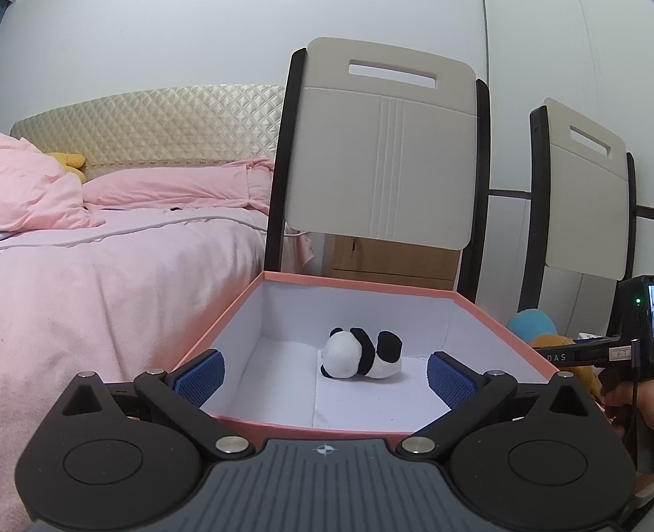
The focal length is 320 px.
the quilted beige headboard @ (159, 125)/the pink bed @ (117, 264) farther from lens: the quilted beige headboard
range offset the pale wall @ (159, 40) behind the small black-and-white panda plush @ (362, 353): 683 mm
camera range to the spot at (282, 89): 1112 mm
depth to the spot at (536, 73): 824 mm
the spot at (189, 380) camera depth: 104 mm
